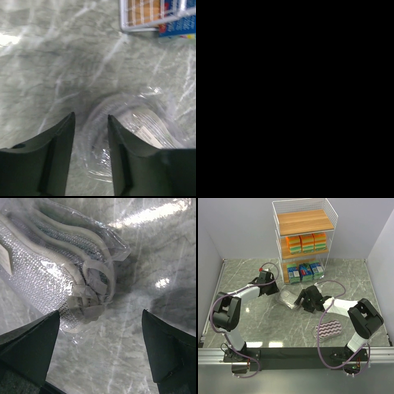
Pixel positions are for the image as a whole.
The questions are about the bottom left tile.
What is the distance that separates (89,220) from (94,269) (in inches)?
2.31

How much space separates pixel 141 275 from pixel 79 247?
0.195ft

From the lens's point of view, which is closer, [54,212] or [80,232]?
[80,232]

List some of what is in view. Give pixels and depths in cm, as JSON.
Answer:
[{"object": "silvery-grey pack", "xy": [50, 267], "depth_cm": 12.9}]

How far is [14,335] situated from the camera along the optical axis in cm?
9.1

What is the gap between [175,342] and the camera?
0.076 metres

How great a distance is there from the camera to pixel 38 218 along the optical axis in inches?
6.20

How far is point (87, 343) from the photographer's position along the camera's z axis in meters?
0.243

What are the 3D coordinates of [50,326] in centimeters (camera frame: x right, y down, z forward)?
(-3.7, 2.4, 12.6)

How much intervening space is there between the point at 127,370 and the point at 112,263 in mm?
148

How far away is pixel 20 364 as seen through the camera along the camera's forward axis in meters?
0.085

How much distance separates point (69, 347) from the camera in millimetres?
280

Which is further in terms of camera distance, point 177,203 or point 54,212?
point 54,212

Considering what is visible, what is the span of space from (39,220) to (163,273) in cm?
12.6

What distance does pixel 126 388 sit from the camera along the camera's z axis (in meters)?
0.228

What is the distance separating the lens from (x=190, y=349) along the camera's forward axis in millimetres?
62

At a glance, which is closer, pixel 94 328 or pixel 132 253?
pixel 132 253

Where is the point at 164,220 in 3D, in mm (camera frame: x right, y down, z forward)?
(49, -56, 115)
